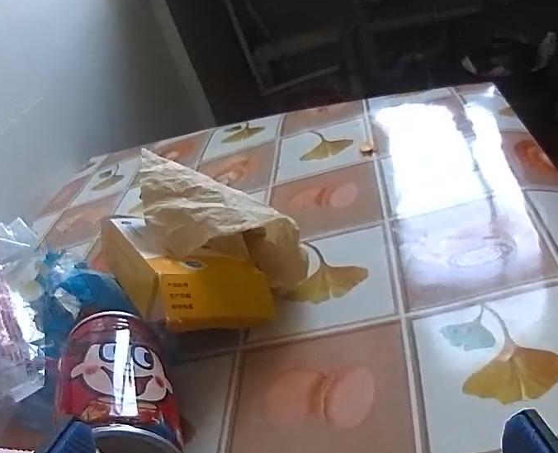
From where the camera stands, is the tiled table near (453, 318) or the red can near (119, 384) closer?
the red can
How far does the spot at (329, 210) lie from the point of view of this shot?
0.397m
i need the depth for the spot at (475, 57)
1.160m
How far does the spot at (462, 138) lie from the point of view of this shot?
0.422m
